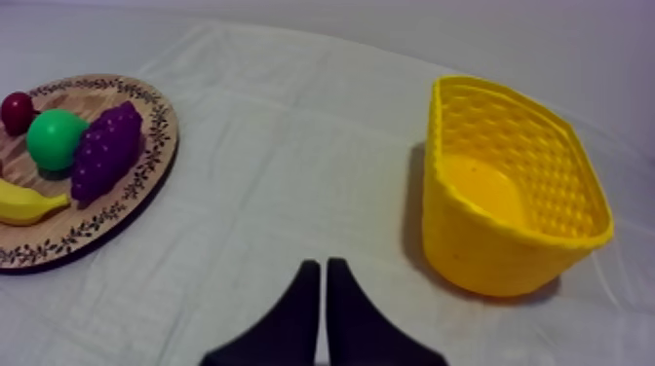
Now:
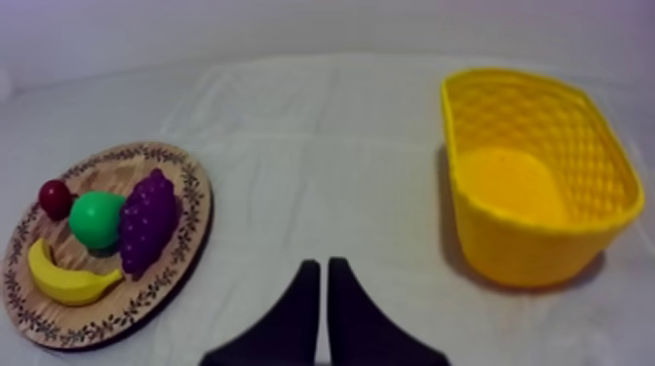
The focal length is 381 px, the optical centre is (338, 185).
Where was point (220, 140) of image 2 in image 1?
[197, 91]
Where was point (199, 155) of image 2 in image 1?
[173, 99]
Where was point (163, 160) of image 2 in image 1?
[135, 96]
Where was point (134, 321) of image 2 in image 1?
[70, 251]
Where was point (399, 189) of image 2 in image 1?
[368, 175]
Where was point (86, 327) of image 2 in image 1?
[19, 249]
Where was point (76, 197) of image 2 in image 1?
[39, 113]
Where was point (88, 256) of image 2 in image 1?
[37, 177]
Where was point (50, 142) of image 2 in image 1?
[24, 59]
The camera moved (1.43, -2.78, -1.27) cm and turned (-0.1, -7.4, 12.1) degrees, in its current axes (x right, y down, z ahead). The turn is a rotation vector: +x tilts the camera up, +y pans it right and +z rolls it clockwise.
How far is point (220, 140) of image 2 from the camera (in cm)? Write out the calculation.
Match in image 1: (197, 91)
Lens distortion: too large to triangulate
Depth: about 48.1 cm
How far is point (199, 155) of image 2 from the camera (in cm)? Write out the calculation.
Match in image 1: (173, 99)
Lens distortion: too large to triangulate
Depth: about 46.3 cm
